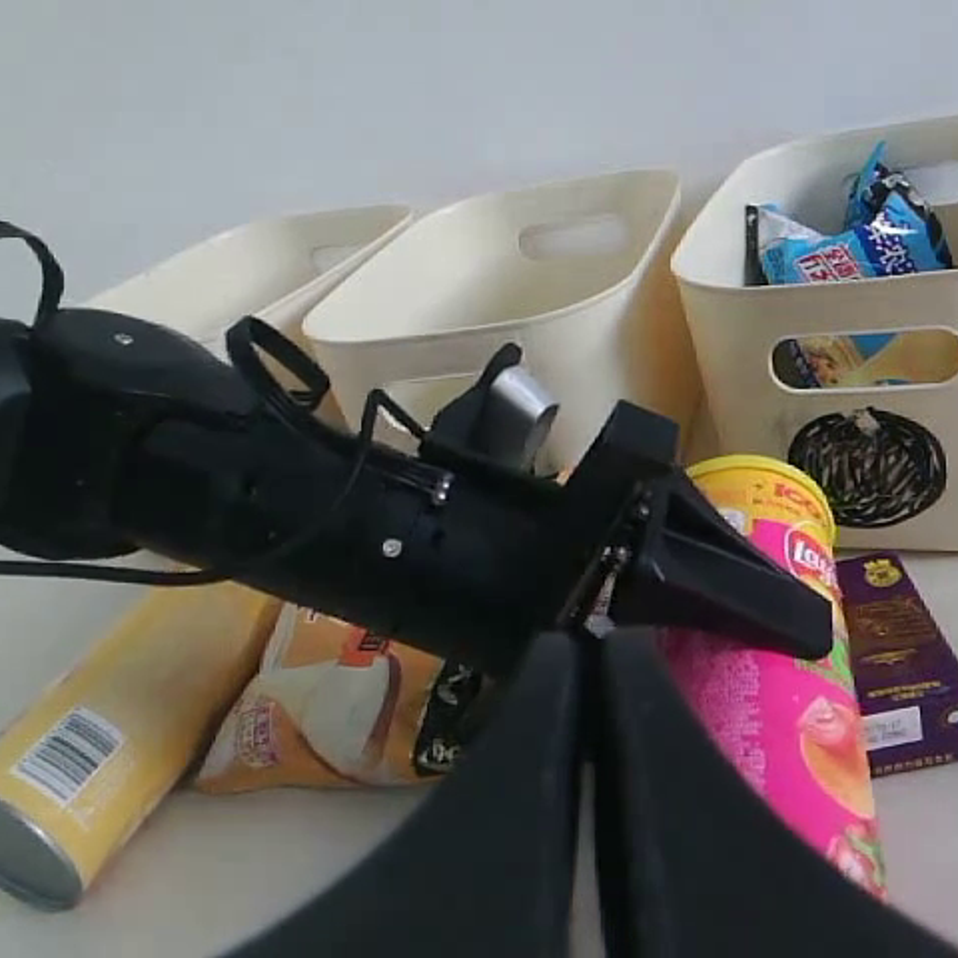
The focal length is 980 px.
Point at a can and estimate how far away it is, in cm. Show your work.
Location: (56, 793)
Opposite edges: (59, 680), (179, 779)
Apparent size = √((179 − 59)² + (779 − 680)²) = 156 px
Real size ≈ 6.4 cm
Distance from the camera = focal length × real size ÷ apparent size = 980 × 6.4 ÷ 156 = 40.2 cm
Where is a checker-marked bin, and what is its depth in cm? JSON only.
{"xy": [953, 464], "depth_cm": 42.8}
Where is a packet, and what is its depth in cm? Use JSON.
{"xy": [346, 707], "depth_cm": 40.2}
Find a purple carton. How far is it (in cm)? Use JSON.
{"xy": [917, 697], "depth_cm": 34.9}
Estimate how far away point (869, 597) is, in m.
0.398
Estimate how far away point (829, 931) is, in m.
0.062
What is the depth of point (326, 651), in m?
0.429
